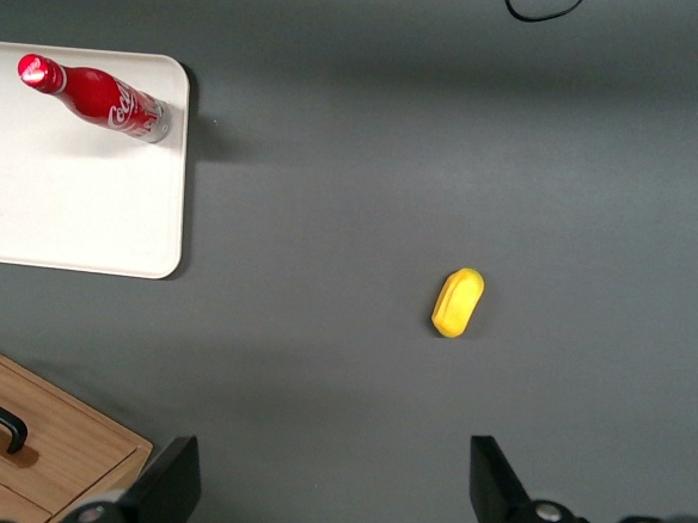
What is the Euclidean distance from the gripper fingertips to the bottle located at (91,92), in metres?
0.436m
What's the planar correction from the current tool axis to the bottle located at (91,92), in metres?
left: 0.243m, then up: 0.200m
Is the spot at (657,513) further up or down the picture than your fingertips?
down
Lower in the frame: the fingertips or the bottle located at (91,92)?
the fingertips
